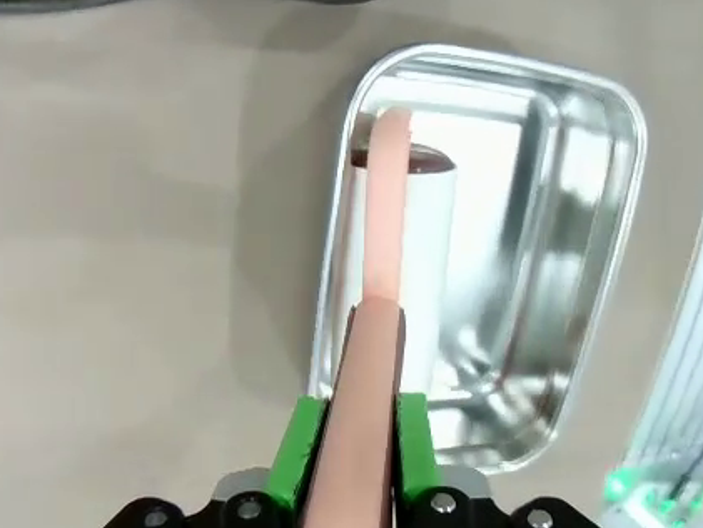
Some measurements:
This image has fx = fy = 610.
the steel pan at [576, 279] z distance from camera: 268 mm
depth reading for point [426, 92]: 254 mm
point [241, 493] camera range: 108 mm
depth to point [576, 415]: 361 mm
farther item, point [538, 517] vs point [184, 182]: point [184, 182]
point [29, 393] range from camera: 263 mm
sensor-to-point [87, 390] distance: 270 mm
